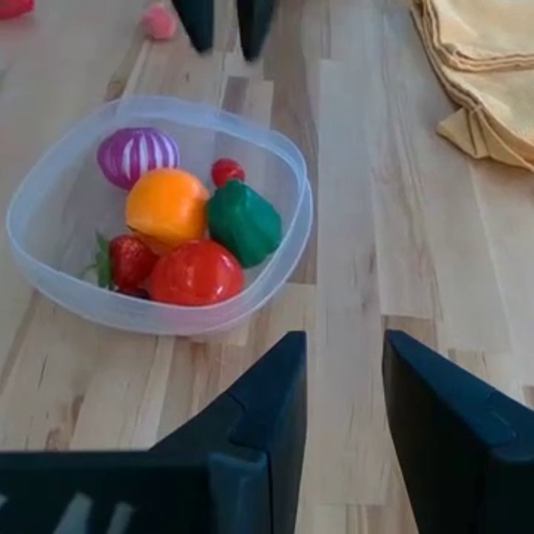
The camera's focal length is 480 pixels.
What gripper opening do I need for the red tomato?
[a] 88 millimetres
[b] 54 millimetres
b
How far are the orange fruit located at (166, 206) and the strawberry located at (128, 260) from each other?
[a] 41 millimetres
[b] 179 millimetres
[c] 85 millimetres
a
